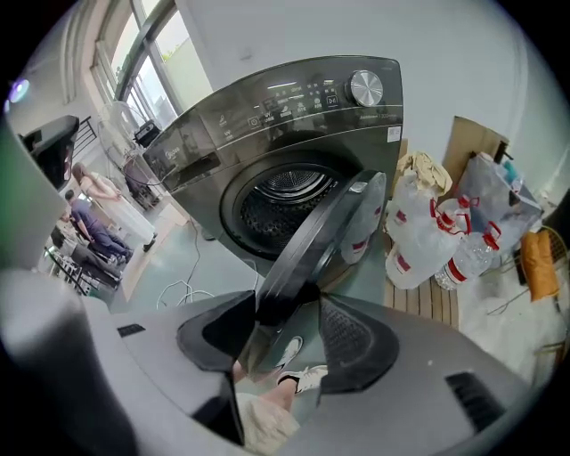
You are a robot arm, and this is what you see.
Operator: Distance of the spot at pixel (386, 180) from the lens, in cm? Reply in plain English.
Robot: The range from the camera to the spot at pixel (386, 180) is 30.5cm.
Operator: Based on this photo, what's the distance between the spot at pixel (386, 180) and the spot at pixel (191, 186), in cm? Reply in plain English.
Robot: The distance from the spot at pixel (386, 180) to the spot at pixel (191, 186) is 51.9cm.
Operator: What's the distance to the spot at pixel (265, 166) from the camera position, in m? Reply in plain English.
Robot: The distance between the lens and the spot at pixel (265, 166) is 0.273m.
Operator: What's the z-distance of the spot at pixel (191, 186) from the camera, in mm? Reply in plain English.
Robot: Looking through the camera, the spot at pixel (191, 186) is about 296mm away.
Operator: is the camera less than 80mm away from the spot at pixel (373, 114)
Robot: no
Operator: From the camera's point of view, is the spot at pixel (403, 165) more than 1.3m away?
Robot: no
